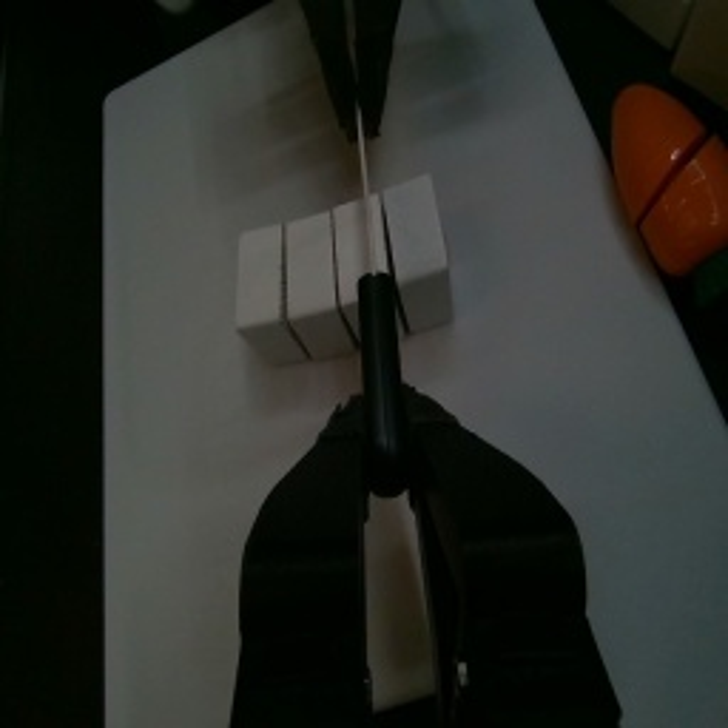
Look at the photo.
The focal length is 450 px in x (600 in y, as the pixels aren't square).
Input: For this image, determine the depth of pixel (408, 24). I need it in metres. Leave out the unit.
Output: 0.251
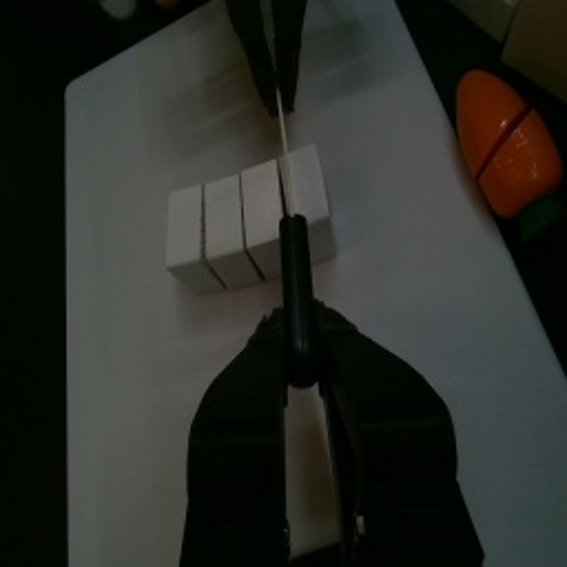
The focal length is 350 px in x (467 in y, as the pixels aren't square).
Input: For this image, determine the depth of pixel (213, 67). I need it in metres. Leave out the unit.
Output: 0.267
